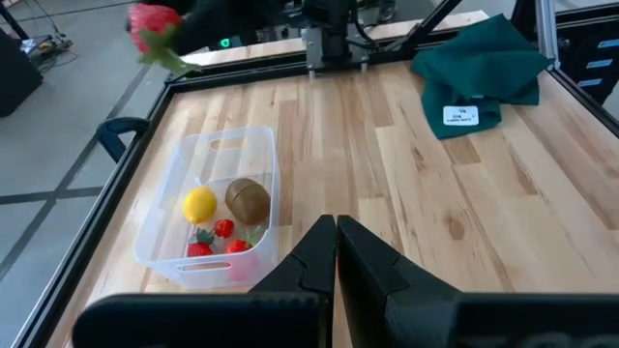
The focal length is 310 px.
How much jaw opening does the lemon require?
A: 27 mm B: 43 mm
B: 43 mm

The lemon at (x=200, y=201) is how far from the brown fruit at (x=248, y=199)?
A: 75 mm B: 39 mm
A: 75 mm

